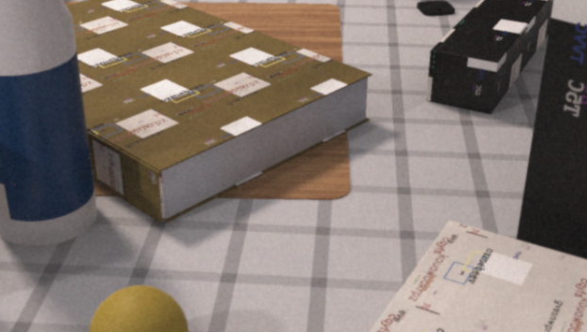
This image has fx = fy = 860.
Which is more close to camera, the bottle seen at 25,90 or the box seen at 492,42?
the bottle

Am I right that the book seen at 191,99 is closer to the camera than the point at 532,292, or not?
no

In terms of depth, which comes first from the camera: the point at 286,46 or the point at 252,230?
the point at 252,230

In this picture, how far from the camera is the point at 328,217?
approximately 0.459m

Find which of the point at 388,329 and the point at 296,155 lies farther from the camera.
the point at 296,155

please estimate depth for the point at 198,163
approximately 0.456m

what's the real distance the book seen at 191,99 to the point at 388,329
approximately 0.213m

